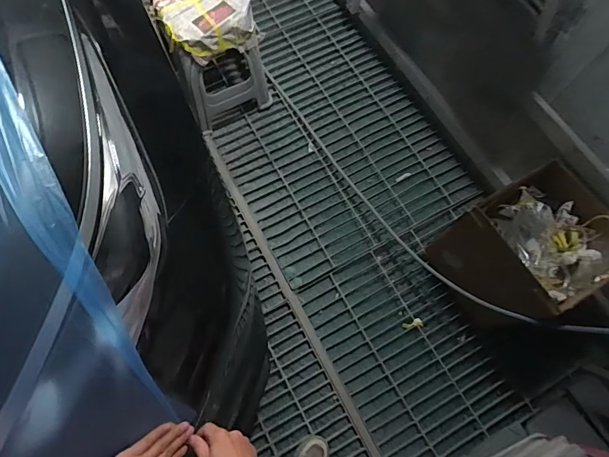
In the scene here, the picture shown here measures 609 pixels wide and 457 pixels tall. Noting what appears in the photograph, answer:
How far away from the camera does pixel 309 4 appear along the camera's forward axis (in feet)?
6.19

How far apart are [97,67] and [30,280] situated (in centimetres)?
32.0

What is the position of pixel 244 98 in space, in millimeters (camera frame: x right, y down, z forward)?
(-252, -543, 1615)

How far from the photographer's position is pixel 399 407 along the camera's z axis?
4.487 feet

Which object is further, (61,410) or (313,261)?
(313,261)

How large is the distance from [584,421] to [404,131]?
1231mm

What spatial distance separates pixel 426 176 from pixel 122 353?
1.39 meters

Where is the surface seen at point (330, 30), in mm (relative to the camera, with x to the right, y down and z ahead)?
(122, -947, 1867)

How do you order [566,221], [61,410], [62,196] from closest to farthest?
1. [62,196]
2. [61,410]
3. [566,221]

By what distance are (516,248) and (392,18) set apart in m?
1.15

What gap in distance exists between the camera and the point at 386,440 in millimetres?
1322

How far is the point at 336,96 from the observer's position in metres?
1.77

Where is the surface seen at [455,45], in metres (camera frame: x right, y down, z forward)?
(0.565, -0.691, 1.498)

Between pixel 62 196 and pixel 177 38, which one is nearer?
pixel 62 196

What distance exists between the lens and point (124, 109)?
1.848ft

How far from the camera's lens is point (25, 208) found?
0.42 metres

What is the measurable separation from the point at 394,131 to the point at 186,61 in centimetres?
90.1

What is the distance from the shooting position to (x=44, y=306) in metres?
0.44

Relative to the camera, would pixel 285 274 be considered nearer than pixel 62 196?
No

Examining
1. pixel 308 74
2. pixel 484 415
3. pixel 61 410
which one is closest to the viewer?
pixel 61 410

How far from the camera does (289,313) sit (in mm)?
1427

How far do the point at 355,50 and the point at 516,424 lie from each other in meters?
1.67

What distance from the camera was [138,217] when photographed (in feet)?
1.77
